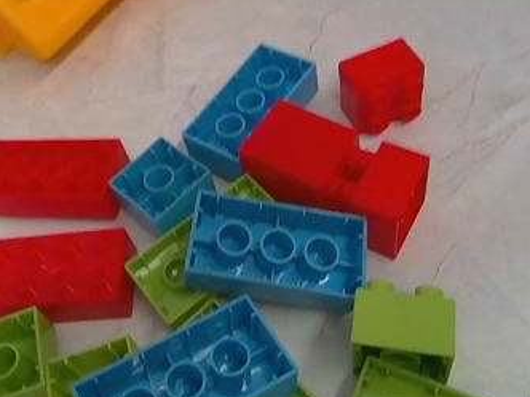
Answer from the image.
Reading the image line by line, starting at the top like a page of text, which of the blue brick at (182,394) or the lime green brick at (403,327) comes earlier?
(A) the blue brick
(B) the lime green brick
B

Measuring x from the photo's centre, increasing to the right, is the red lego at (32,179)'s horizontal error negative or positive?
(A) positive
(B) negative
B

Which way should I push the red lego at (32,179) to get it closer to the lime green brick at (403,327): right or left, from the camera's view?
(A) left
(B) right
B

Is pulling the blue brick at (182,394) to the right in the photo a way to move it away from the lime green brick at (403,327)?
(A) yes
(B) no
B

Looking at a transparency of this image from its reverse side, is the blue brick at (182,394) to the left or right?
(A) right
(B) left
A

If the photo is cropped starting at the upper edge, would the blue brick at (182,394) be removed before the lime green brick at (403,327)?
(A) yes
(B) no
B

